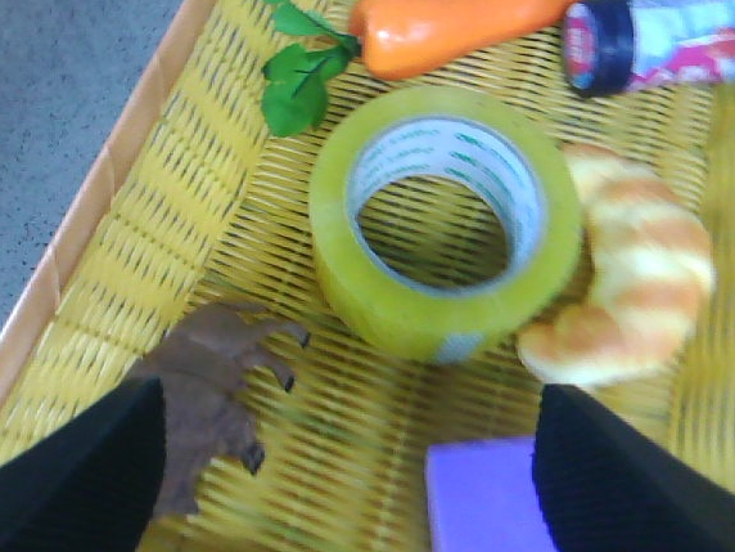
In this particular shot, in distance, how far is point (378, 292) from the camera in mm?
244

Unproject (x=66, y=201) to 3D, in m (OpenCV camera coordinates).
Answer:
(-0.152, -0.038, 0.317)

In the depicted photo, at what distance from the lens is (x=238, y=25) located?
281mm

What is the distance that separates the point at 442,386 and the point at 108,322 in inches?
5.49

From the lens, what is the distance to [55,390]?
8.72 inches

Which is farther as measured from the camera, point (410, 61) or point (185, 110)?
point (410, 61)

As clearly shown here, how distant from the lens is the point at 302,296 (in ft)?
0.953

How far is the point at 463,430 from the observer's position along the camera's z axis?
0.269 metres

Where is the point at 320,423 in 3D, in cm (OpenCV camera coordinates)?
(-2.0, 6.3, 26.9)

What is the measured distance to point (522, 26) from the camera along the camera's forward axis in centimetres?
32.7

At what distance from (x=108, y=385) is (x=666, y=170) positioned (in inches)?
10.84

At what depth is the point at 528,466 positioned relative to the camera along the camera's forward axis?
209mm

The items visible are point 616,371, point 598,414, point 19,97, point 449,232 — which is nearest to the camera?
point 598,414

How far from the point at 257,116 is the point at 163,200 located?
0.072 meters

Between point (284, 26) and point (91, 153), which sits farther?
point (91, 153)

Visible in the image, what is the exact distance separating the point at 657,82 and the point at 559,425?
0.882 feet

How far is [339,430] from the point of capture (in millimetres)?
268
